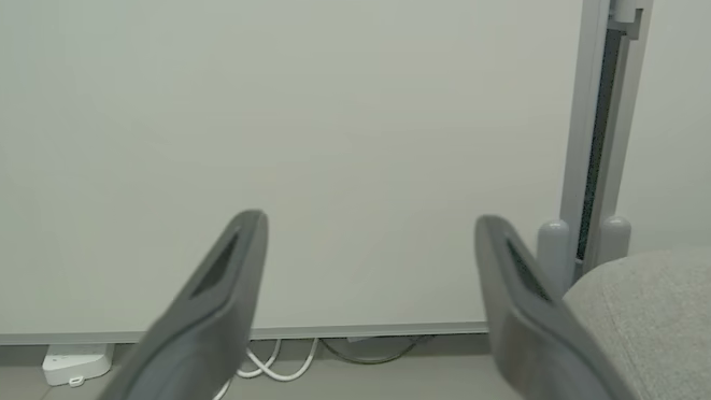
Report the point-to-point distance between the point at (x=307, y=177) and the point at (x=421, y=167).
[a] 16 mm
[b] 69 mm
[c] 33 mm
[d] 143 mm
d
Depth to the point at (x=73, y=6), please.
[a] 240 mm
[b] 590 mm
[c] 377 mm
b
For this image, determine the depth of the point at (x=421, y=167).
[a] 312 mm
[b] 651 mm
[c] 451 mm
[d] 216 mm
b
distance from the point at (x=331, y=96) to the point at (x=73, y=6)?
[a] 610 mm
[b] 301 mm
b
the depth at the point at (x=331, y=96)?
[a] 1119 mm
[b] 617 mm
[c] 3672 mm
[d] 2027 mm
b
